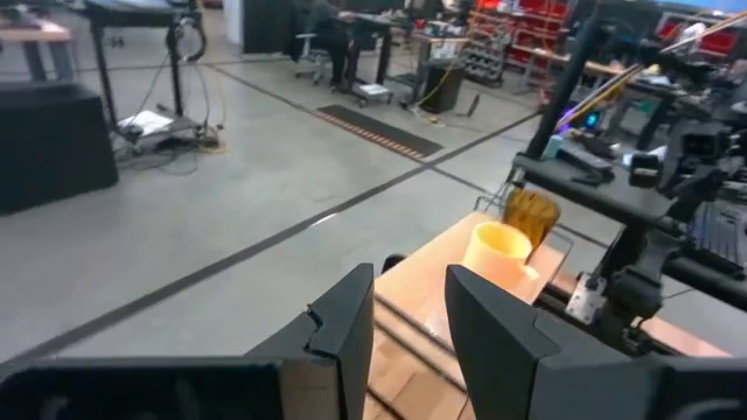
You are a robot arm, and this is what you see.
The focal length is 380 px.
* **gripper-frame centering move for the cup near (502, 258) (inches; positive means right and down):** [6.4, 7.1]
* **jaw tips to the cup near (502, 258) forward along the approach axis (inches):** 14.7
